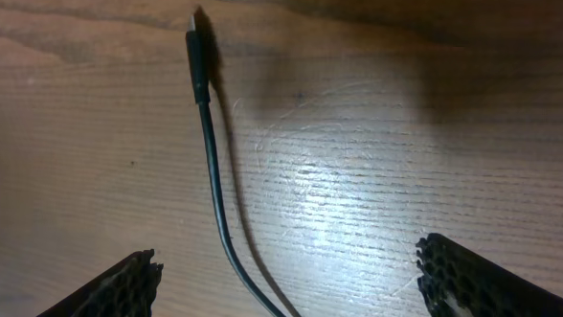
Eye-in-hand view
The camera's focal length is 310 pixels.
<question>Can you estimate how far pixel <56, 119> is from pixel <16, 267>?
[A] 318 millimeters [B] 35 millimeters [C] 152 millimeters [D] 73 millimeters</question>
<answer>[C]</answer>
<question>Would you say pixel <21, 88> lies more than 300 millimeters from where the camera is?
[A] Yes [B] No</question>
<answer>[B]</answer>
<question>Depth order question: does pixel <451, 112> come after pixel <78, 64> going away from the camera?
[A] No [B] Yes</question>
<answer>[A]</answer>
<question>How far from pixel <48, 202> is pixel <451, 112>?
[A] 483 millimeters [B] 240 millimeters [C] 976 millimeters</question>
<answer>[B]</answer>
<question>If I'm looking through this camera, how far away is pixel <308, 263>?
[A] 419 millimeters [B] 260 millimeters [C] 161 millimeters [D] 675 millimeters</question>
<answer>[C]</answer>
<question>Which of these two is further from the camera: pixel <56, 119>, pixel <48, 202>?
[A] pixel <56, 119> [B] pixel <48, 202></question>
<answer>[B]</answer>
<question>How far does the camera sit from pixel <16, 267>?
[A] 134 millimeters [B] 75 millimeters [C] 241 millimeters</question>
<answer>[C]</answer>
